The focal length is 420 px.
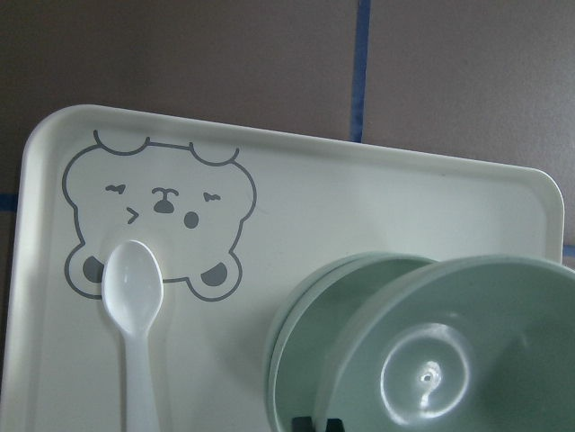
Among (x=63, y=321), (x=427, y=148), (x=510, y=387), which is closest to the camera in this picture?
(x=510, y=387)

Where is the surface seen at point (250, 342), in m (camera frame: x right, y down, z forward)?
(-0.024, 0.079, 0.268)

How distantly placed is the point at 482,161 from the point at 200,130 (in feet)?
0.699

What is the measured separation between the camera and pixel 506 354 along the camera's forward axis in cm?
21.4

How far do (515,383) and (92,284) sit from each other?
0.234 metres

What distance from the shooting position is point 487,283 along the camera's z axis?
0.648 feet

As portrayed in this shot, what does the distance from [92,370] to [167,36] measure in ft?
0.668

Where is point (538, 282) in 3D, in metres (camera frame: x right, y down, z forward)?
(0.117, 0.030, 0.194)

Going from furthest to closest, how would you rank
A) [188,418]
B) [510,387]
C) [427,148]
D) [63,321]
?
[427,148], [188,418], [63,321], [510,387]

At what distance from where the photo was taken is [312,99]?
284 millimetres

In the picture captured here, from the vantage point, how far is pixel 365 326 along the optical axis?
0.184 metres

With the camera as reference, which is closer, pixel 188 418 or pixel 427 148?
pixel 188 418

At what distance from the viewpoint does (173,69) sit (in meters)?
0.257

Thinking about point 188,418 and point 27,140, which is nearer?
point 27,140

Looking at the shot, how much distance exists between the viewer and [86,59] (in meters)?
0.243

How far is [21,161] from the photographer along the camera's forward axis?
23.3cm

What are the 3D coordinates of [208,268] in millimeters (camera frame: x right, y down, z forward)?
(-49, 31, 261)

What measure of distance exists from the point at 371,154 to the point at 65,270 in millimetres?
207

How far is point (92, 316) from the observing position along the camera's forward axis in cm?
24.0

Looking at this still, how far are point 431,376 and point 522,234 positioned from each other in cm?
17.5

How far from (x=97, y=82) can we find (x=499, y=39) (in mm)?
299

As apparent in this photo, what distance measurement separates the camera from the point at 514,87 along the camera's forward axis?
33.5 cm

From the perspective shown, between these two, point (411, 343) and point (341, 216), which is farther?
point (341, 216)
